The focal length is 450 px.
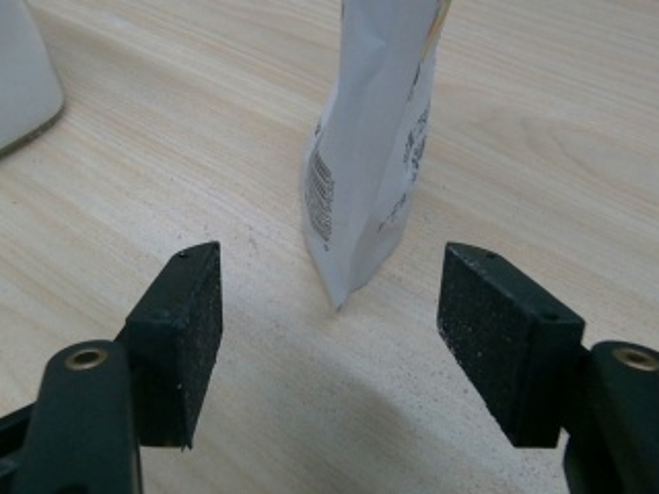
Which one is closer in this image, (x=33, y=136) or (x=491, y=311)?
(x=491, y=311)

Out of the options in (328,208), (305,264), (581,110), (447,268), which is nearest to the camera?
(447,268)

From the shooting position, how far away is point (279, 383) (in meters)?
0.124

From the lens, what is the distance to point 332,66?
21.7 cm

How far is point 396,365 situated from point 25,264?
0.120 m

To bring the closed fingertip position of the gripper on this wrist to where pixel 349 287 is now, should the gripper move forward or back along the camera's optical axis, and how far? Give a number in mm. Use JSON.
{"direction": "forward", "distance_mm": 23}

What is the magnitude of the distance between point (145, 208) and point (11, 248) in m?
0.044

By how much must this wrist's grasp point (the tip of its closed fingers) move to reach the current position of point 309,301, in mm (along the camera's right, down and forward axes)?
(-6, 11, 28)

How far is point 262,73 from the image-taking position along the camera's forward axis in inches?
8.20

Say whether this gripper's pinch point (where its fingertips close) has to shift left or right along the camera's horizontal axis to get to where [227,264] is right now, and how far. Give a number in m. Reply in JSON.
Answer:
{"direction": "left", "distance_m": 0.033}

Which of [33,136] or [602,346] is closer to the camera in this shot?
[602,346]

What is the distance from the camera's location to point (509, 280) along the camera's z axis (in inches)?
3.24

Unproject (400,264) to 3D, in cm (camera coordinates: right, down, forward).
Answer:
(2.4, 0.6, 15.4)

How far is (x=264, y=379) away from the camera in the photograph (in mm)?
124

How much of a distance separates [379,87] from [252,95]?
0.391ft

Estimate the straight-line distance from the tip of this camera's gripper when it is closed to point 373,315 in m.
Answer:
0.035

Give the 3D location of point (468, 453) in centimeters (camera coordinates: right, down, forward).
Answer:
(3.6, 5.4, 12.0)

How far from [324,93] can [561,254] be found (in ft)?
0.386

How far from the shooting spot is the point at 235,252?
0.148m

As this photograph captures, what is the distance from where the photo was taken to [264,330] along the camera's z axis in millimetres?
133

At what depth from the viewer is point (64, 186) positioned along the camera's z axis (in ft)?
0.511

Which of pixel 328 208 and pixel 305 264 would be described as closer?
pixel 328 208

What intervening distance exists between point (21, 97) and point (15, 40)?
2.0 centimetres

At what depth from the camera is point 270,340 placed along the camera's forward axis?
0.131m

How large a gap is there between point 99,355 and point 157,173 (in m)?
0.117

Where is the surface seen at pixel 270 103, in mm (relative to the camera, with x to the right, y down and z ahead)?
(-26, -63, 196)

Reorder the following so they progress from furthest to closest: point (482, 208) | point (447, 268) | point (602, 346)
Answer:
point (482, 208) → point (447, 268) → point (602, 346)
